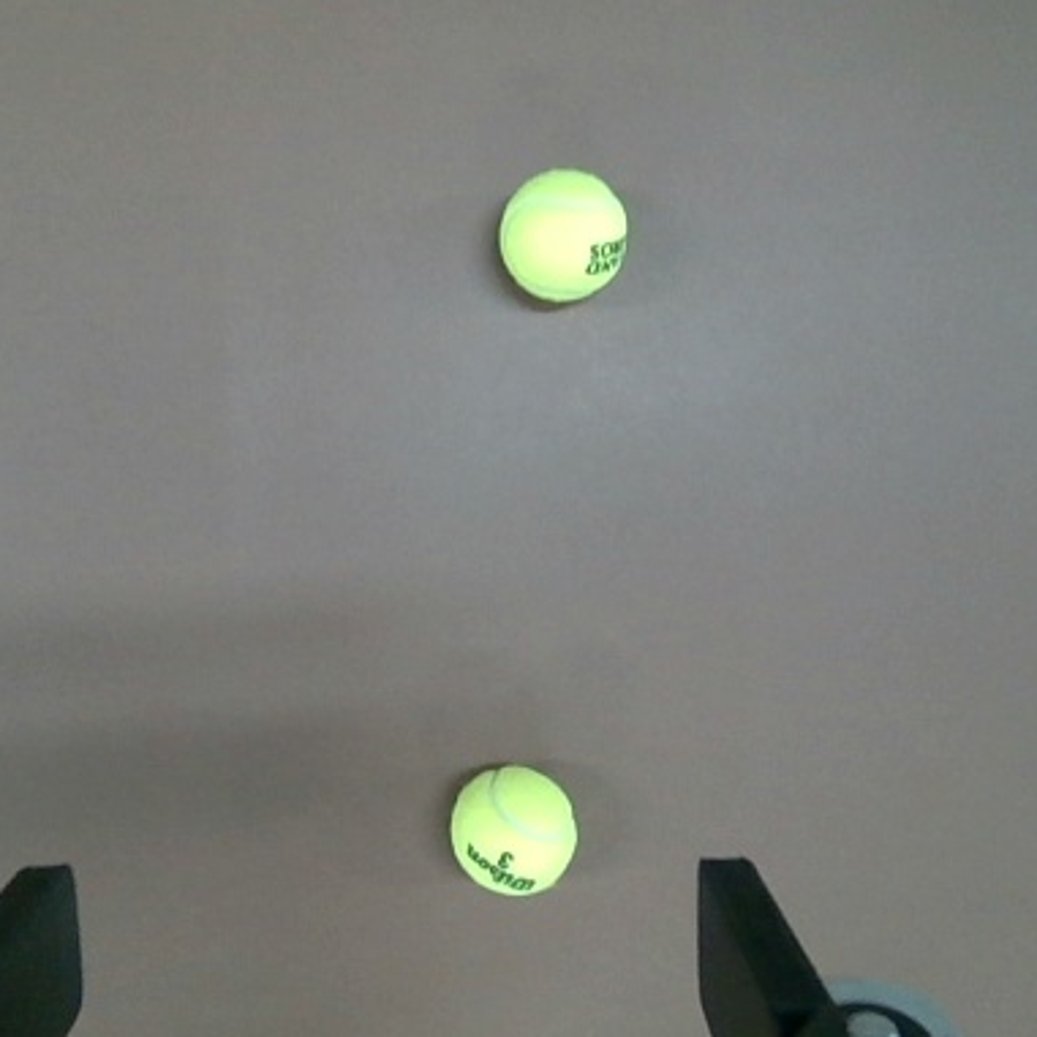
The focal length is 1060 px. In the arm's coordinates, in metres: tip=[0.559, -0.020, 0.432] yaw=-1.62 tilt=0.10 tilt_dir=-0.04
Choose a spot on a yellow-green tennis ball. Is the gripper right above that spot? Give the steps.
Yellow-green tennis ball: pixel (564, 227)
Going straight down, the gripper lands at: (433, 588)
Gap right in the picture ≈ 0.069 m
Gap up in the picture ≈ 0.186 m
Picture right, in the arm's axes = (cos(yaw), sin(yaw)) = (cos(-1.62), sin(-1.62)) = (-0.049, -0.999)
Picture up, in the arm's axes = (-sin(yaw), cos(yaw)) = (0.999, -0.049)
Move = gap right × picture right + gap up × picture up = 0.069 × (-0.049, -0.999) + 0.186 × (0.999, -0.049) = (0.182, -0.078) m
New position = tip + move = (0.559, -0.020) + (0.182, -0.078) = (0.741, -0.098) m
Length of the move = √(0.182² + (-0.078)²) = 0.198 m
Lined up (within 0.02 m)? 0.198 ≥ 0.02, so no
